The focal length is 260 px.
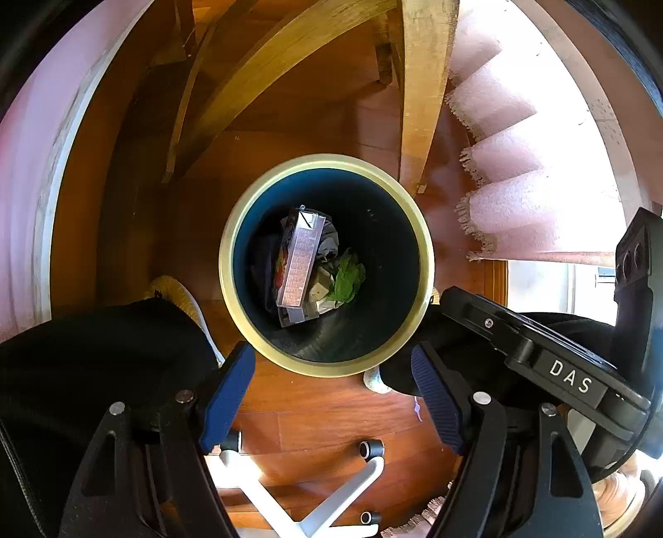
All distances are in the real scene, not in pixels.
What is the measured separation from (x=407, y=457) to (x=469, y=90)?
1065mm

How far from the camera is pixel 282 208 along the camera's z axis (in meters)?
0.380

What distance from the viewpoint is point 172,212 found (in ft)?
1.365

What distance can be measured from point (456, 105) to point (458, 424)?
80.0cm

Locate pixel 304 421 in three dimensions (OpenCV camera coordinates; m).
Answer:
(-0.058, 0.316, 0.501)

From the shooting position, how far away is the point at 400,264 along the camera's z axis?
0.337 m

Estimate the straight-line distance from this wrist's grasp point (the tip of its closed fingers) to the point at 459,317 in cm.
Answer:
7.8

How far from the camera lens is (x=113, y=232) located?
1.219ft

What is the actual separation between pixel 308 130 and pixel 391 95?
0.990 feet

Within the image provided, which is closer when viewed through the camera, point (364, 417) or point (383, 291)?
point (383, 291)

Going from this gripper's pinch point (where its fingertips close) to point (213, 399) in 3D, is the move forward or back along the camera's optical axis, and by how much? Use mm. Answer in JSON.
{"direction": "back", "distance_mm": 57}

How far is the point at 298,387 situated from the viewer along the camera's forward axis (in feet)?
1.629

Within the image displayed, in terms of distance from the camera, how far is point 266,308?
0.381 m

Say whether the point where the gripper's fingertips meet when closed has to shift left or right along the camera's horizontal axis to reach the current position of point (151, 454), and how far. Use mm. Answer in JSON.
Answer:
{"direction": "left", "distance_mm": 56}

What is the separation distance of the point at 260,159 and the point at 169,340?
1.270 feet

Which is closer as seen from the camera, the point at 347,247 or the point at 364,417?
the point at 347,247

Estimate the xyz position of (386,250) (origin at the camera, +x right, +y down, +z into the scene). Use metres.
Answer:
(0.082, -0.042, 0.363)

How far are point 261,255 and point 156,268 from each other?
22.7 centimetres

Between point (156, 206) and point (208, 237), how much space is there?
0.134 m

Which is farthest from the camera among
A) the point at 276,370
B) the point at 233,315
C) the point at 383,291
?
the point at 276,370

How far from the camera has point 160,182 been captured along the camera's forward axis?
40.3 cm

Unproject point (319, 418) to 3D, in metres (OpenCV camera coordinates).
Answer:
(-0.024, 0.312, 0.511)

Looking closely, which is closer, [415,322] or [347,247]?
[415,322]

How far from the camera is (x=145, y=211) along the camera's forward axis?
396 mm

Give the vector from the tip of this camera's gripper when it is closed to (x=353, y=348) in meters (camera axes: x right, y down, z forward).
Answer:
(0.029, 0.051, 0.179)

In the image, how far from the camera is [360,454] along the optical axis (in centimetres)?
54.8

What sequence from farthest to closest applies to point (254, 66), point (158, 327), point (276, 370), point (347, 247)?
1. point (276, 370)
2. point (347, 247)
3. point (158, 327)
4. point (254, 66)
